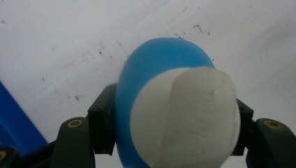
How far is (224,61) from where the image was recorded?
0.232 metres

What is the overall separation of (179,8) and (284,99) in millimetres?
218

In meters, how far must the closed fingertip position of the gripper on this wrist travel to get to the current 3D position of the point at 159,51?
0.050

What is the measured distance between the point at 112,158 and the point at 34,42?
20.8cm

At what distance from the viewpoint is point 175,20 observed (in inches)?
9.00

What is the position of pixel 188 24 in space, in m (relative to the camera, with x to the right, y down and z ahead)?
(0.063, -0.090, 0.229)

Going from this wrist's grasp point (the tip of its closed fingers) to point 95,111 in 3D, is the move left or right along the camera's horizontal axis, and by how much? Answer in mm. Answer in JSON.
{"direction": "left", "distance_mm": 35}

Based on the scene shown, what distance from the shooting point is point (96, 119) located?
71 millimetres

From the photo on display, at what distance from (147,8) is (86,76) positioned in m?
0.137

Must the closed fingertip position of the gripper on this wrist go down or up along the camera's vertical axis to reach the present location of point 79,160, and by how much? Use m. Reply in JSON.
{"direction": "down", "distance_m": 0.019}

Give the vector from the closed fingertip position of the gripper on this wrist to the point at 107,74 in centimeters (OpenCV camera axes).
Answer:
(-7.1, -2.1, 11.3)

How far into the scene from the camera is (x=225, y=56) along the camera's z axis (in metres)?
0.232

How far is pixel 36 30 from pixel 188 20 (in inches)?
8.97

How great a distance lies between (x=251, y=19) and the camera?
0.764ft

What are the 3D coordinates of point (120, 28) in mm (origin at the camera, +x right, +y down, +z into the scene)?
(-40, -83, 226)

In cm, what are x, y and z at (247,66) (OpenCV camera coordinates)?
(15.6, -2.6, 23.3)

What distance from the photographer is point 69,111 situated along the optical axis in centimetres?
22.4

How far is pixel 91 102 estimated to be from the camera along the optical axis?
224 mm

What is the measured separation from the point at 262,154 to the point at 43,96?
0.845 feet

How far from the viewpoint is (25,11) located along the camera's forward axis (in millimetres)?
221

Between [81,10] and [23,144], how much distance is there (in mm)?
197

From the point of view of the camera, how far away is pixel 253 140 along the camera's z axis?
70 millimetres
